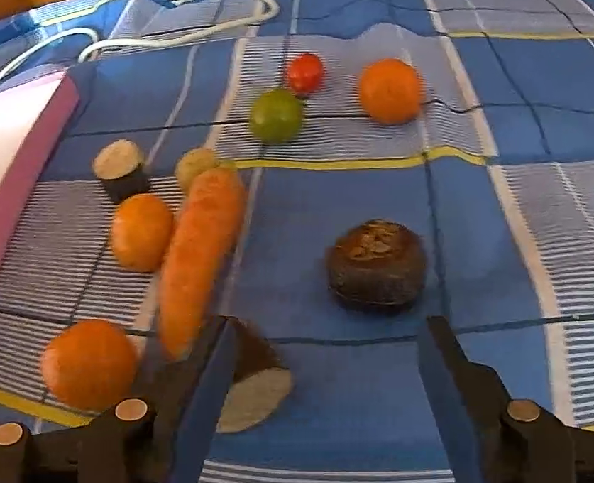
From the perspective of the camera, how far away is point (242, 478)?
5.44 inches

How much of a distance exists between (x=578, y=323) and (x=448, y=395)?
0.298 ft

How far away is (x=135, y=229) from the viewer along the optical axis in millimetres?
196

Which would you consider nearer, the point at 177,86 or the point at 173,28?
the point at 177,86

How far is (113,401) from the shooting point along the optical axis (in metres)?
0.152

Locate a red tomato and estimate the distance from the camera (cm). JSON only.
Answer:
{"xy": [305, 73], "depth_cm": 27.5}

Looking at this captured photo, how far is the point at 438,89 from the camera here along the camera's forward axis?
26.3cm

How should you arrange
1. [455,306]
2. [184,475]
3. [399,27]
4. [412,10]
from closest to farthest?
[184,475] → [455,306] → [399,27] → [412,10]

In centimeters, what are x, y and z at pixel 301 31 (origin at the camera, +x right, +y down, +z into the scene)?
(0.2, -18.0, 34.6)

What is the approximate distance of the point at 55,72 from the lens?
348mm

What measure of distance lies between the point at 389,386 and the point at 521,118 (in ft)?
0.610

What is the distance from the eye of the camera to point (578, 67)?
26.3 cm

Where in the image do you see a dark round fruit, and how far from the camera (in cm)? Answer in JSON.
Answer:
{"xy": [376, 263], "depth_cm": 16.6}

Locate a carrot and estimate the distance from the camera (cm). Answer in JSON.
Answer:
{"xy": [201, 253], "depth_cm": 18.7}

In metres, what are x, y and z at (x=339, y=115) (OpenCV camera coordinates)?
(0.026, -0.079, 0.265)

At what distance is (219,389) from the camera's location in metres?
0.098

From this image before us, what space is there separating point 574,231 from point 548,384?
0.266ft

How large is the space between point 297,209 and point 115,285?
10.0 cm

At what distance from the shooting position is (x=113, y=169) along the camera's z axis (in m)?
0.233

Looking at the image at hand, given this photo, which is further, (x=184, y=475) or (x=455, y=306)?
(x=455, y=306)

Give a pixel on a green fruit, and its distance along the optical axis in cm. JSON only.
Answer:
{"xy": [277, 116], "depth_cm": 24.1}

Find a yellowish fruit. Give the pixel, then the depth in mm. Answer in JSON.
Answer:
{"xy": [197, 164], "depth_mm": 227}
